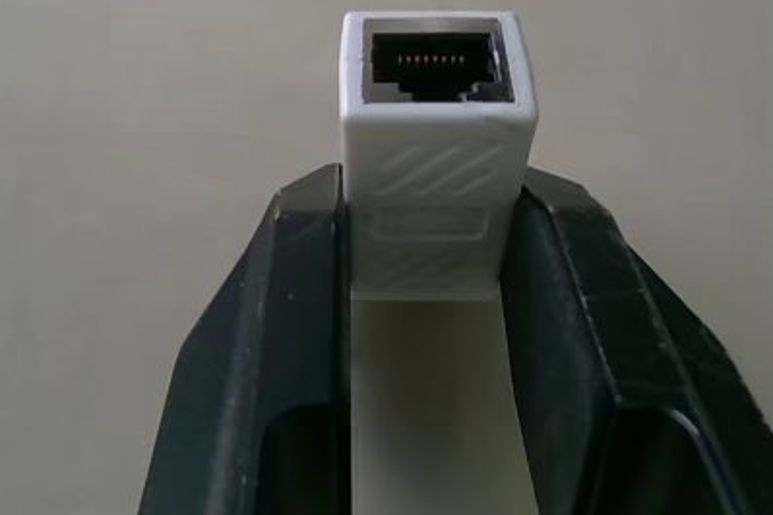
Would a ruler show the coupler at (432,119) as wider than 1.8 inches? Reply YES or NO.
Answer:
NO
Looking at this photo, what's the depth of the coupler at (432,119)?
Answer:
~7.9 centimeters
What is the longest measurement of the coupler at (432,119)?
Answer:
~3.6 centimeters
